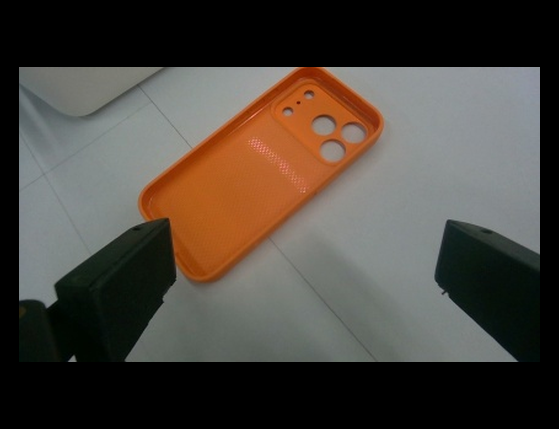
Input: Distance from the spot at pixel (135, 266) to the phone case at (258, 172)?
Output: 0.115 m.
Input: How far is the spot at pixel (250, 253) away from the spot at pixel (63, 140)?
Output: 0.167 m.
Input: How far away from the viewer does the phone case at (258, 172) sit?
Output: 0.174 m.
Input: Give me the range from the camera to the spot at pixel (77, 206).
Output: 0.179 m.
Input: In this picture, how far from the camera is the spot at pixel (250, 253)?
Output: 0.160 m.
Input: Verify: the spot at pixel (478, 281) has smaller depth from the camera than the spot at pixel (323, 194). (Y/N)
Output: Y.
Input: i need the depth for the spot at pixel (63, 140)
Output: 0.197 m.
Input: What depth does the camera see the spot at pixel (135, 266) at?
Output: 0.069 m.
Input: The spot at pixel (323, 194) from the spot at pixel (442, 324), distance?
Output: 0.096 m.
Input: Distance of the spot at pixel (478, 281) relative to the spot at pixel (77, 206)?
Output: 0.221 m.
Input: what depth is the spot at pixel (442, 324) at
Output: 0.139 m.
